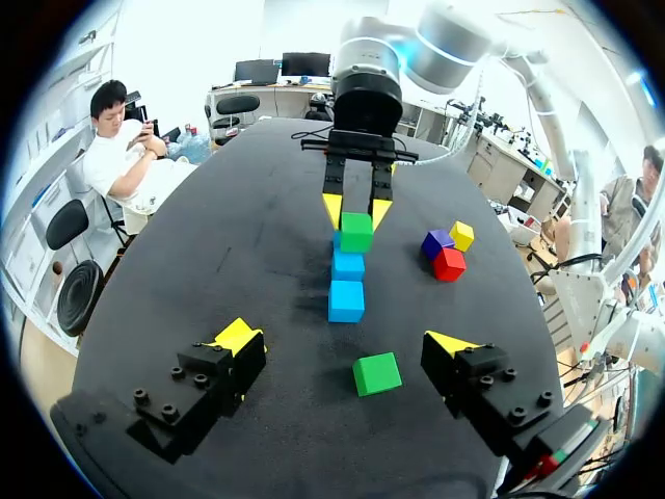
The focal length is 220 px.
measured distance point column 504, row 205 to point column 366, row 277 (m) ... 2.23
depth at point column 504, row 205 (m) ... 1.72
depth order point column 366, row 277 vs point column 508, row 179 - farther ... point column 508, row 179
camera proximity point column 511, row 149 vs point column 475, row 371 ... point column 475, row 371
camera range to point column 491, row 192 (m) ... 1.65
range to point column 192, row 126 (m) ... 1.47
